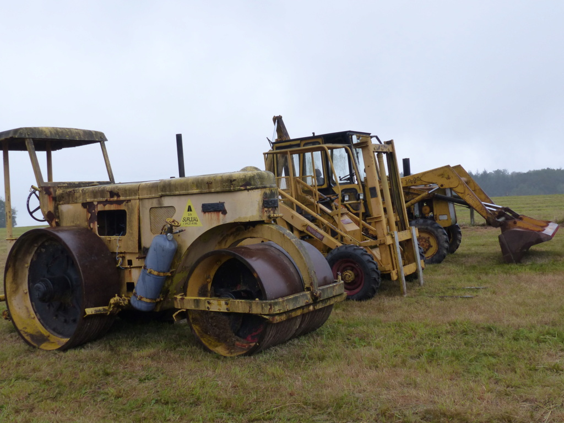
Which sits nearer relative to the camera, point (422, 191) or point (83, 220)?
point (83, 220)

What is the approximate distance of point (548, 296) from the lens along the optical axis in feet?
21.8

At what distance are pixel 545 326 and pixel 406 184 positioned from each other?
6.29 meters

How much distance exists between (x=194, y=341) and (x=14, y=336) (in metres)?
2.10

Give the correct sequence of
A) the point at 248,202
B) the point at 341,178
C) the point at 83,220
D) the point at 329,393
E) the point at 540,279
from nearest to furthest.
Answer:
the point at 329,393, the point at 248,202, the point at 83,220, the point at 540,279, the point at 341,178

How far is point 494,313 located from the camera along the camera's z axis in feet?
19.4

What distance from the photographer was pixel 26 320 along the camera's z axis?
574cm

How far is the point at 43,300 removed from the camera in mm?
5473

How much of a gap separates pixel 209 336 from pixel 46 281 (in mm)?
1767

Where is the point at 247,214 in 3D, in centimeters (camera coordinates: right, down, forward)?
(-30, 3, 490)

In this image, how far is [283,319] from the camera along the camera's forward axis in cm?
456

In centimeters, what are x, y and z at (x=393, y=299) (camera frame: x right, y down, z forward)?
(143, 112, 720)

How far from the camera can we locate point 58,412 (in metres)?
3.84

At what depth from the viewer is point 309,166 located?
9672mm

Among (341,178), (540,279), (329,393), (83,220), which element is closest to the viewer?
(329,393)

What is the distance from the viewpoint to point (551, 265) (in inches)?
354

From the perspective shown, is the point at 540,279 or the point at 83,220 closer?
the point at 83,220

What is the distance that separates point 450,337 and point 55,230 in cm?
385

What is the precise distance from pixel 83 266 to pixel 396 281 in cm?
488

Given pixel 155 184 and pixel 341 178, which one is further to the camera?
pixel 341 178

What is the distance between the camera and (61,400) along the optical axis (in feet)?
13.3

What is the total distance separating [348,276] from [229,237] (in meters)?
2.61

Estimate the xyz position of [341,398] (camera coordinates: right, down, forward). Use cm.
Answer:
(40, 125, 375)
